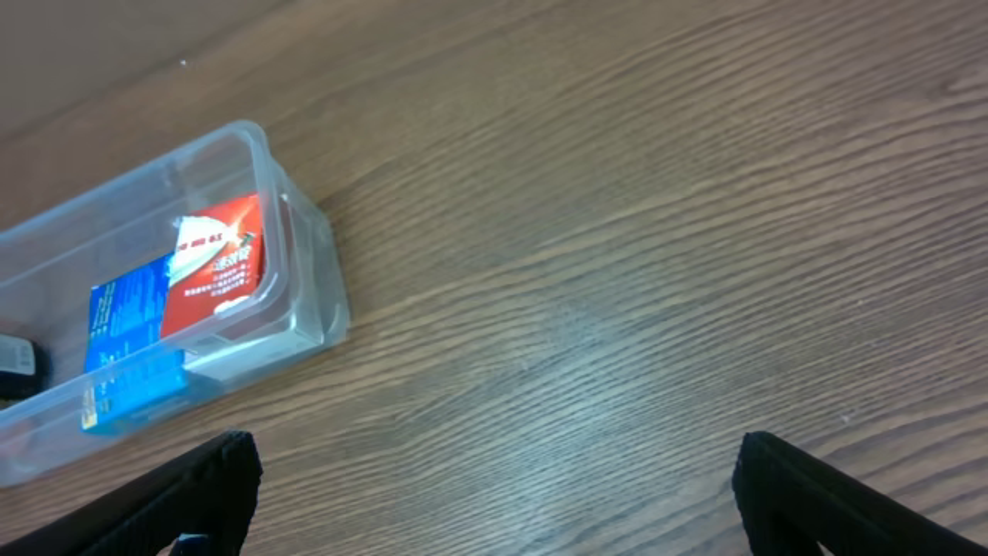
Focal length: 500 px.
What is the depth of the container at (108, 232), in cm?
32.6
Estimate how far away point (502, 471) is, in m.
0.284
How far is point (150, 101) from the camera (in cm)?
51.3
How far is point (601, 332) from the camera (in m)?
0.300
